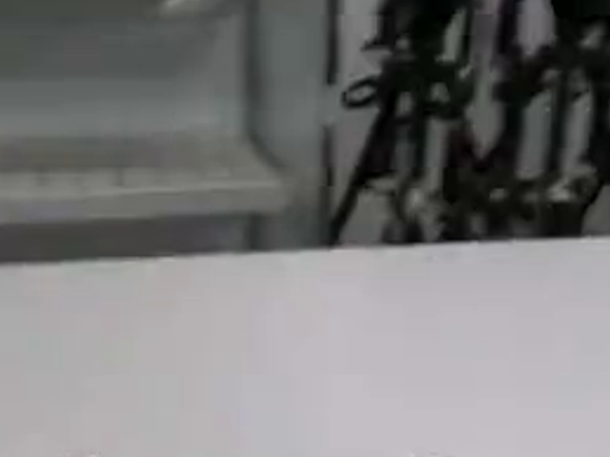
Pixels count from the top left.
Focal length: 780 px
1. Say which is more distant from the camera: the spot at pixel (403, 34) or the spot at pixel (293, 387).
the spot at pixel (403, 34)
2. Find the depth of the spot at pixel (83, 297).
~55 centimeters
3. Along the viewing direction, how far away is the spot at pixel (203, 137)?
~140 centimeters
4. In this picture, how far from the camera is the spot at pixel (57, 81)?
~134 centimeters
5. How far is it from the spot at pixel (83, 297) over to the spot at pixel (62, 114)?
~89 centimeters
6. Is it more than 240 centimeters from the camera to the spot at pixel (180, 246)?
nope
